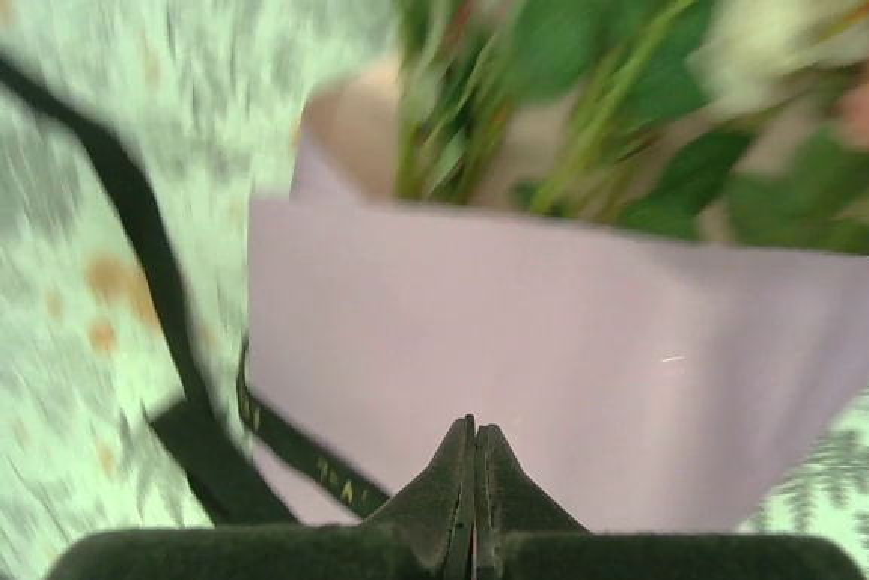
I need to center on the paper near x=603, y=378. Shift left or right?
[A] left
[B] right
B
I need to center on the flowers. Shift left or right?
[A] right
[B] left
A
In the direction the gripper is pointing, how far off is the flowers?
[A] 2.5 inches
[B] 5.4 inches
B
how much further forward from the fingertips to the paper
[A] 1.6 inches
[B] 2.4 inches
[C] 3.7 inches
B
